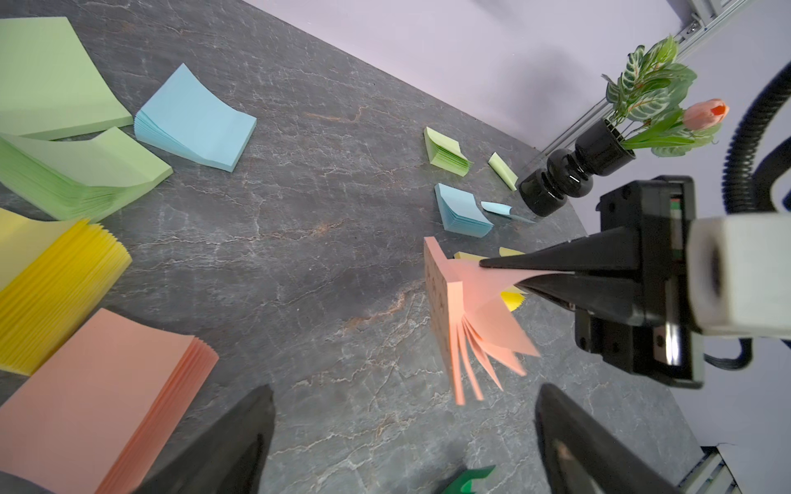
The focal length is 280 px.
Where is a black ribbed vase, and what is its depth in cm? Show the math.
Position in the image: (597, 157)
Endpoints: (558, 149), (589, 191)
Size in pixels = sqrt((589 - 558)**2 + (191 - 149)**2) = 52 px
Physical size ~ 9.6 cm
Distance = focal length * physical size / size in pixels = 280 * 9.6 / 52 = 51.7 cm
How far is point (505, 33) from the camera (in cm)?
55.8
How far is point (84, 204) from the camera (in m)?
0.186
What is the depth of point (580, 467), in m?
0.074
